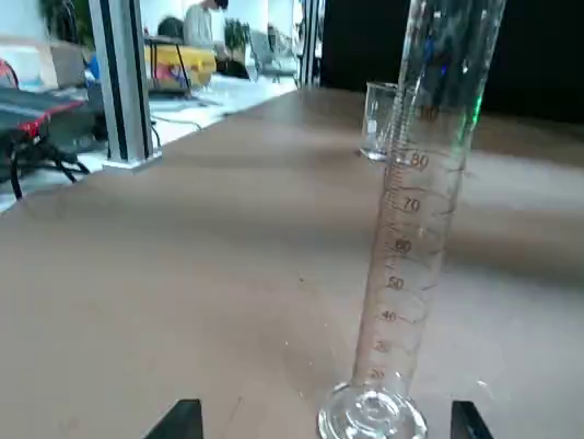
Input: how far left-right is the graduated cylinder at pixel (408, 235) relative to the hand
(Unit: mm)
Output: right by 30 mm
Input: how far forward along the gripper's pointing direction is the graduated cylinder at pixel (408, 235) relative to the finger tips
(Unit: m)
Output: 0.019 m
